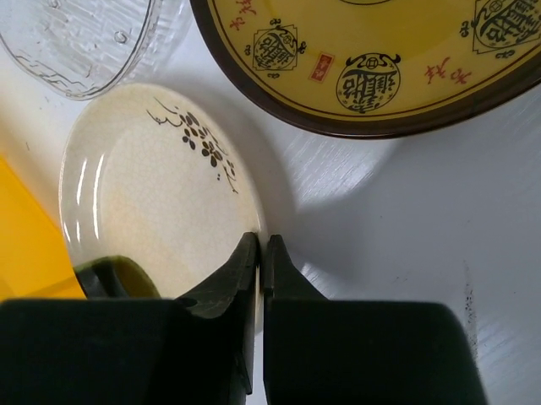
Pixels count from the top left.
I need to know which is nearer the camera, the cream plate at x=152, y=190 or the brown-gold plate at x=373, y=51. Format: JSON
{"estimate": "brown-gold plate"}
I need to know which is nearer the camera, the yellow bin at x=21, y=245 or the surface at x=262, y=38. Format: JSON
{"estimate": "surface at x=262, y=38"}
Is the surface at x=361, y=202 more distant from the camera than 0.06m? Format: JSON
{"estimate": true}
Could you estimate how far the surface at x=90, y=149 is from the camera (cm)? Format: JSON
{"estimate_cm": 19.9}
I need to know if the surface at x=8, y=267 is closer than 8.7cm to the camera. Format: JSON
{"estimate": false}
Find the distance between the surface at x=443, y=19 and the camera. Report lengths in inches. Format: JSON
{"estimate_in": 4.1}
